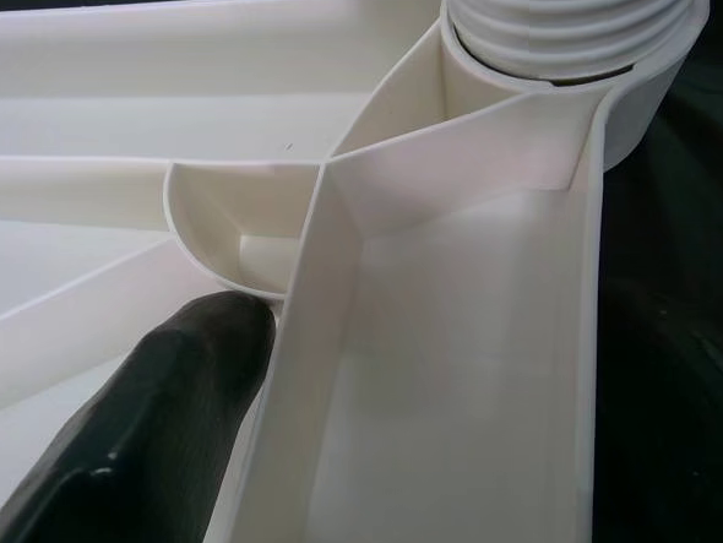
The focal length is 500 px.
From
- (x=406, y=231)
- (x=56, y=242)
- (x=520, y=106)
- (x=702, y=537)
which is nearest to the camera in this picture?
(x=702, y=537)

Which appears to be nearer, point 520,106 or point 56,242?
point 520,106

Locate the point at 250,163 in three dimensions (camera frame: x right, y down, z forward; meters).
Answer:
(-0.023, -0.023, 0.105)

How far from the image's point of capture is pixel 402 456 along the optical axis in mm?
97

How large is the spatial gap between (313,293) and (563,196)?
0.058 meters

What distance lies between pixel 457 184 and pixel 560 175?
22 millimetres

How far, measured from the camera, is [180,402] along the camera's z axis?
0.208ft

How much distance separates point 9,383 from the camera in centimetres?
12.9

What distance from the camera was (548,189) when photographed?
10.9cm

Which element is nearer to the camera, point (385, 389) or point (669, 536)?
point (669, 536)

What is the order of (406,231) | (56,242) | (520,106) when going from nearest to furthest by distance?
(520,106) → (406,231) → (56,242)

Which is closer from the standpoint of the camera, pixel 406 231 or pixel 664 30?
pixel 664 30

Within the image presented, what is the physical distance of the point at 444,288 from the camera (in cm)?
10.9

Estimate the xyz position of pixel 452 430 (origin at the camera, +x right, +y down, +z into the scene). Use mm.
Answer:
(18, 31, 96)

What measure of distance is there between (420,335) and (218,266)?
1.93 inches

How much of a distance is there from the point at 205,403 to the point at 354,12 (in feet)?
0.328

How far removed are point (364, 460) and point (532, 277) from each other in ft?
0.167

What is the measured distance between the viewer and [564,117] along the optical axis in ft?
0.295

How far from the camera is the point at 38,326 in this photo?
12.0 centimetres

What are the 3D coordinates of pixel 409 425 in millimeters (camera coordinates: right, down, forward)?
(10, 31, 99)

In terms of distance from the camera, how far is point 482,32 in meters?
0.090

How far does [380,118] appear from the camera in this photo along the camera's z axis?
0.351ft
